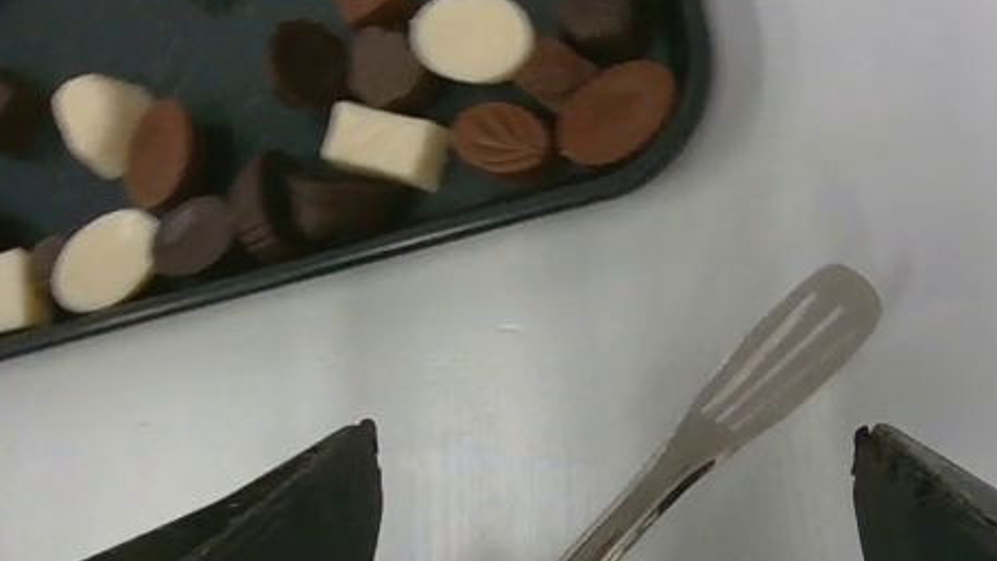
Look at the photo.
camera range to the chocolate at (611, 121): 27.0 cm
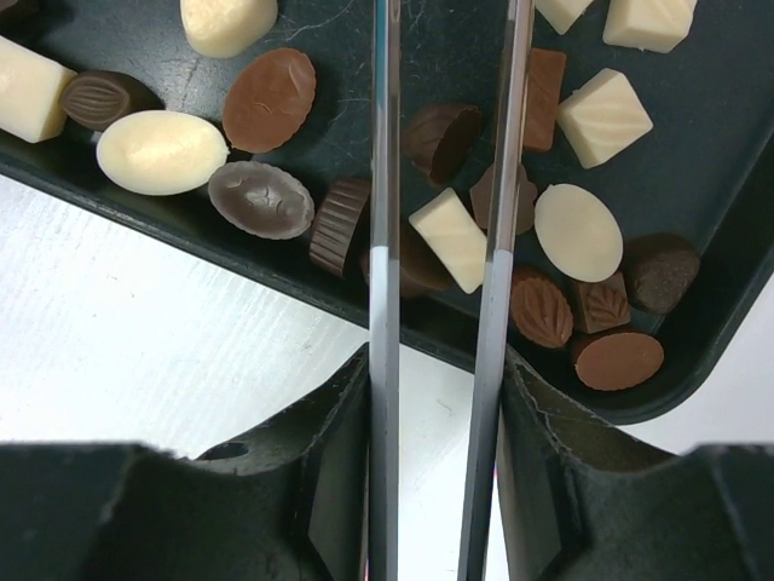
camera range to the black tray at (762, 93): 20.0 cm
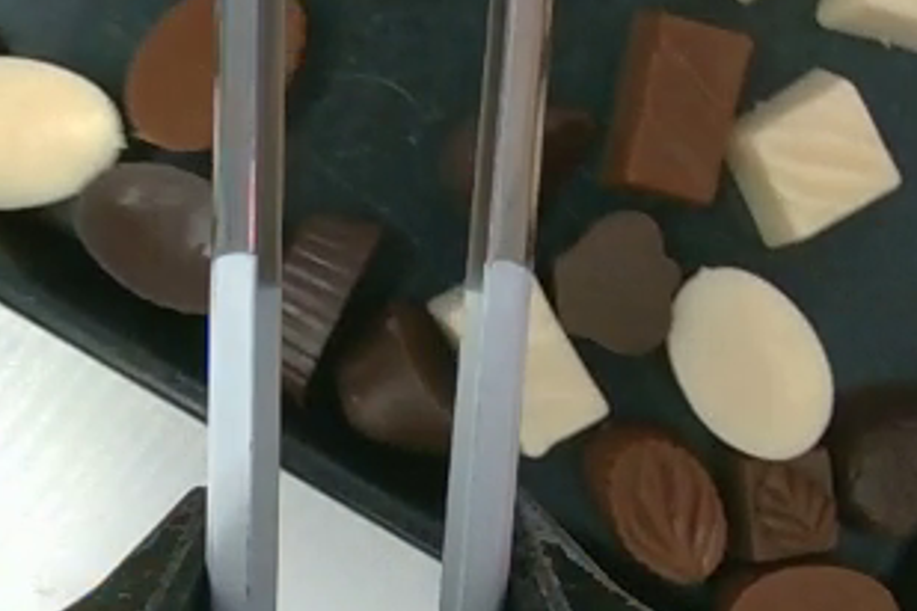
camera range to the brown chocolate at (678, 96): 24.2 cm
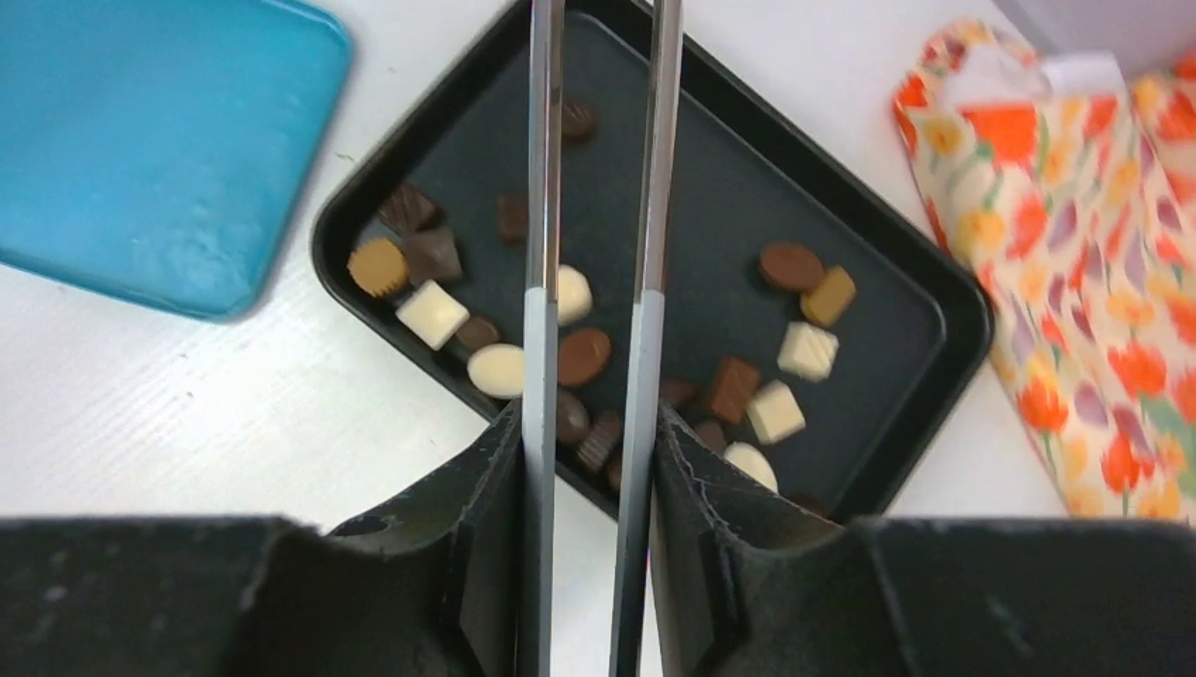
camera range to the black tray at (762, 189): 37.2 cm
